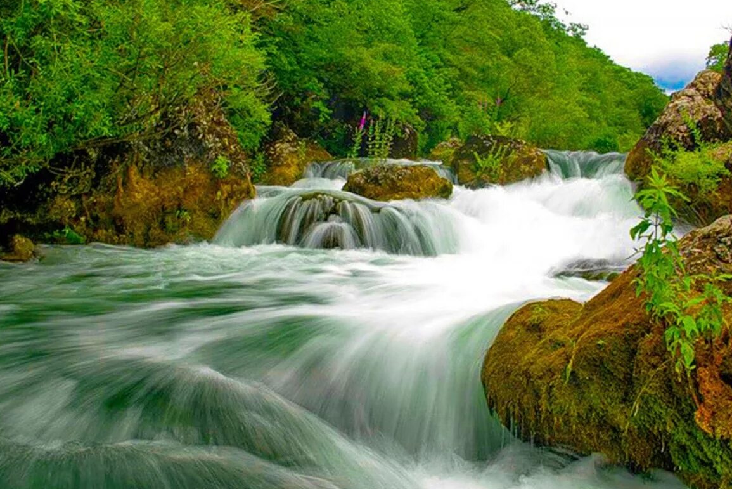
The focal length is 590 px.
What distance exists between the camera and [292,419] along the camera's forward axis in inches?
134

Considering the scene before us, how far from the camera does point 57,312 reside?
17.9 ft

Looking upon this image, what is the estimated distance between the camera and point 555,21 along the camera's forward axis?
1190 inches

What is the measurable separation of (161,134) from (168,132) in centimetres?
64

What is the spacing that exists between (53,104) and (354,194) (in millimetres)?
6047

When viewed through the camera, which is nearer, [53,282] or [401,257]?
[53,282]

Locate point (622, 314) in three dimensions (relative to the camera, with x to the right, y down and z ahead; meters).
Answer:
(1.31, 0.36, 3.01)

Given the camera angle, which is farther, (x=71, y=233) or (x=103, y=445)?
(x=71, y=233)

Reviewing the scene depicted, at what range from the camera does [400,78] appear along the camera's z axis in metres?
16.2

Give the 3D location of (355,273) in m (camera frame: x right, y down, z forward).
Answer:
(-0.14, 0.38, 7.73)

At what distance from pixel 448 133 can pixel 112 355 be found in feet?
59.2

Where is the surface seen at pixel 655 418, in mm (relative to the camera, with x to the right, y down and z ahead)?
(1296, 780, 2642)

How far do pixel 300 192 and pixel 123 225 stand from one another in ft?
9.93

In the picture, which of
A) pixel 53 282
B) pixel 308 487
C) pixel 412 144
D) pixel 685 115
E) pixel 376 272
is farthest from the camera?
pixel 412 144

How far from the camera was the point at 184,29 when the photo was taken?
6.19 metres

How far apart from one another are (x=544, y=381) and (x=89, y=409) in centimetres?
258

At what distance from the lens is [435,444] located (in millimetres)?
3564

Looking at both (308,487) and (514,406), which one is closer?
(308,487)

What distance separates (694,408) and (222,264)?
21.7ft

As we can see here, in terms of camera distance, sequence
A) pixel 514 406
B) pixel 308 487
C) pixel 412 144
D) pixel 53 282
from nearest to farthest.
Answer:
pixel 308 487
pixel 514 406
pixel 53 282
pixel 412 144

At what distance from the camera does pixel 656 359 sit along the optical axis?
267 centimetres

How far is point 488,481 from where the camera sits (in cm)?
312

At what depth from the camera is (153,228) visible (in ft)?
29.9
